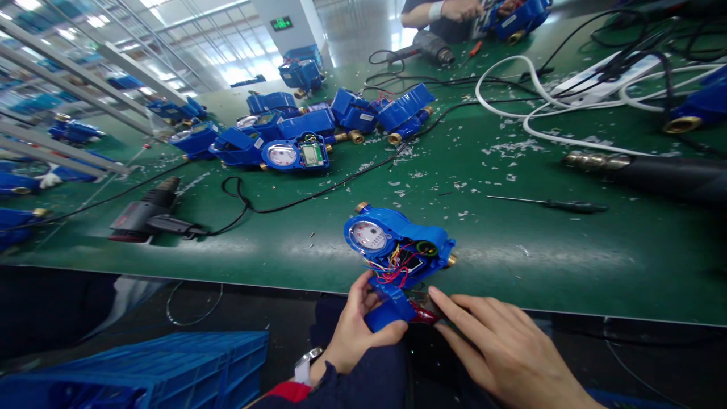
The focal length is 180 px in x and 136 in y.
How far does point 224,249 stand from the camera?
39.6cm

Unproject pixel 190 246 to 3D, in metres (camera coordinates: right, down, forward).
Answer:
(-0.406, 0.126, 0.421)

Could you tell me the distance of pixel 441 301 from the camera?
19.0 cm

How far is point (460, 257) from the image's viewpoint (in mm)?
289

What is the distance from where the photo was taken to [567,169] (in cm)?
33.3

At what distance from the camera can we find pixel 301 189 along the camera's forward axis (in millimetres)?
445

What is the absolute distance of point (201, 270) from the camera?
374 millimetres

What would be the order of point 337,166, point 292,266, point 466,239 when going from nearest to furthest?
point 466,239 → point 292,266 → point 337,166

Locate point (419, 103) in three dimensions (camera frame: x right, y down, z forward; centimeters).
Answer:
(13.5, -31.3, 40.4)

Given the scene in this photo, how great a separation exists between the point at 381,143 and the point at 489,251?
0.404 metres

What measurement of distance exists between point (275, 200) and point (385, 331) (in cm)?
40.0

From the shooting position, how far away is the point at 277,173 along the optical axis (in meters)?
0.502

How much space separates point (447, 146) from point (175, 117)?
3.653 feet

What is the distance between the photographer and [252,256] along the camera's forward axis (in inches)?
14.55

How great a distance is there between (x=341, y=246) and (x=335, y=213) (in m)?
0.094

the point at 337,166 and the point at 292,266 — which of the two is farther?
the point at 337,166

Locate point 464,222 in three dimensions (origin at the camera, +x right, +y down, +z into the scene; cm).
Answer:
(18.6, 3.8, 31.9)

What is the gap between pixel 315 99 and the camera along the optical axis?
73.9cm

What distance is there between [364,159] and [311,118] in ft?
0.601

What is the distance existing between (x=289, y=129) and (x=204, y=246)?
42.5 cm

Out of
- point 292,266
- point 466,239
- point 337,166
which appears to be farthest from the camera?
point 337,166
